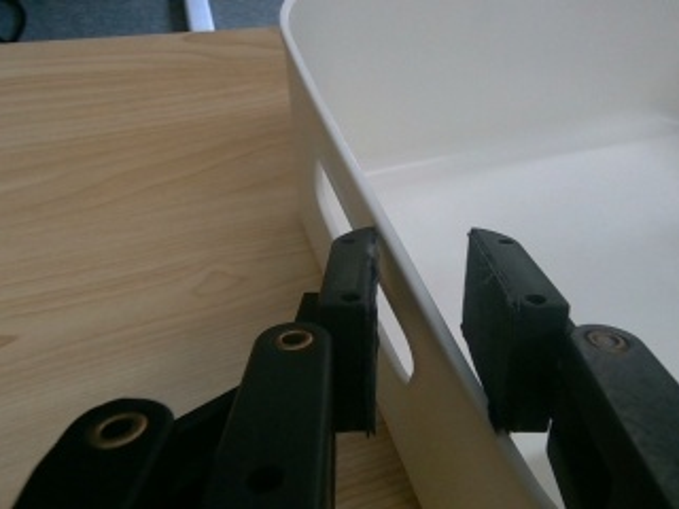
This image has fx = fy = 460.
Given pixel [158, 107] and pixel [172, 304], return the one farther from the camera.

pixel [158, 107]

Distance, pixel [119, 308] to the bin @ [548, 211]? Round it. Don't use digits.

eight inches

Camera-wise, pixel [289, 219] or pixel [221, 126], which is closer?

pixel [289, 219]

Looking at this photo, what's the depth of the bin @ [548, 211]? Round it. Don't use digits.

nine inches

Pixel [119, 308] or pixel [527, 49]: which one is farther away from the camera?

pixel [527, 49]

Find the distance between pixel [196, 168] and the camera. Round it. Don't use digits.

nine inches

